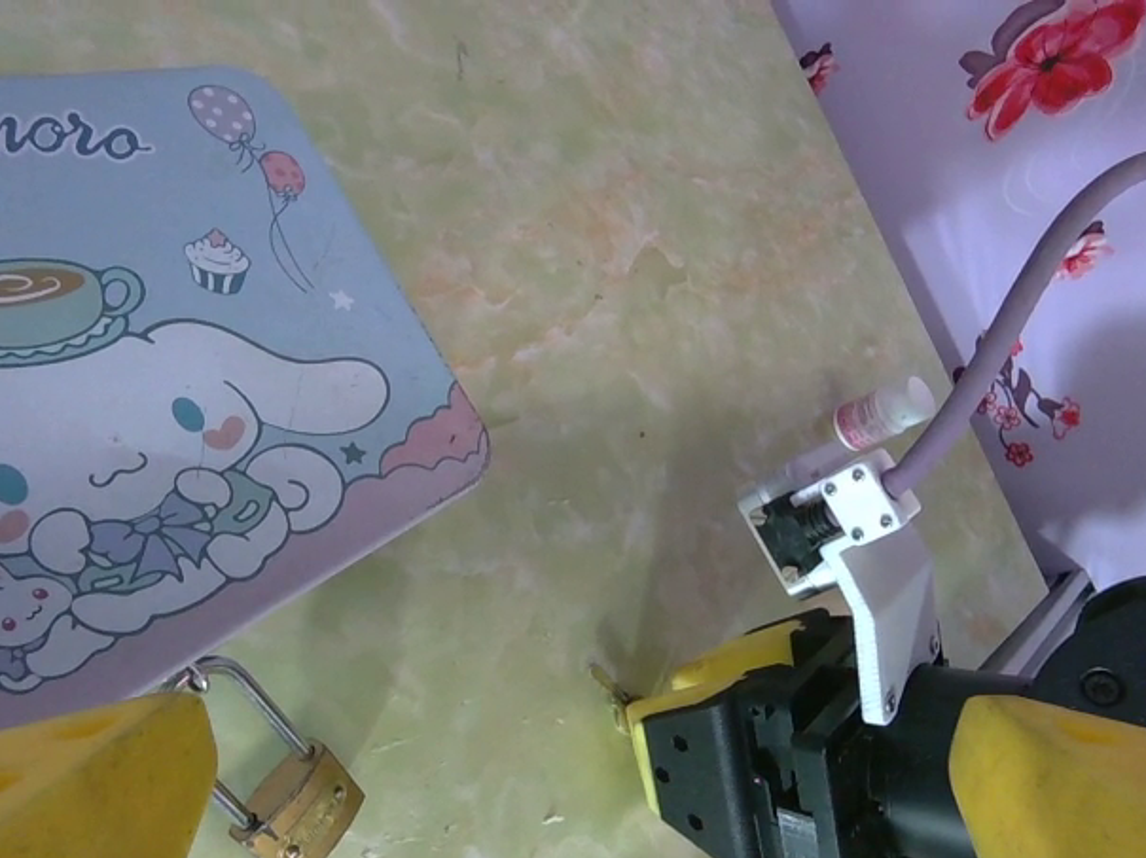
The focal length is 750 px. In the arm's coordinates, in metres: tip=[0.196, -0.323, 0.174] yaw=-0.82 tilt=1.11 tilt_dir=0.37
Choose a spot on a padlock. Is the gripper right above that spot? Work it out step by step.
Padlock: at (304, 811)
Spot straight below the gripper: (246, 761)
Error right in the image ≈ 0.012 m
Error up in the image ≈ -0.012 m
Image right, in the arm's axes = (cos(yaw), sin(yaw)) = (cos(-0.82), sin(-0.82)) = (0.682, -0.731)
Image up, in the arm's axes = (-sin(yaw), cos(yaw)) = (0.731, 0.682)
Move = error right × image right + error up × image up = 0.012 × (0.682, -0.731) + (-0.012) × (0.731, 0.682) = (-0.001, -0.017) m
Target = tip + move = (0.196, -0.323) + (-0.001, -0.017) = (0.195, -0.340) m
Distance to move = √((-0.001)² + (-0.017)²) = 0.017 m
Lined up (within 0.02 m)? 0.017 < 0.02, so yes
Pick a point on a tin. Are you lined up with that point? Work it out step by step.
Tin: at (194, 381)
Spot straight below the gripper: (246, 761)
Error right in the image ≈ -0.046 m
Error up in the image ≈ 0.071 m
Image right, in the arm's axes = (cos(yaw), sin(yaw)) = (cos(-0.82), sin(-0.82)) = (0.682, -0.731)
Image up, in the arm's axes = (-sin(yaw), cos(yaw)) = (0.731, 0.682)
Move = error right × image right + error up × image up = -0.046 × (0.682, -0.731) + 0.071 × (0.731, 0.682) = (0.021, 0.082) m
Target = tip + move = (0.196, -0.323) + (0.021, 0.082) = (0.217, -0.241) m
Distance to move = √(0.021² + 0.082²) = 0.085 m
Lined up (within 0.02 m)? 0.085 ≥ 0.02, so no
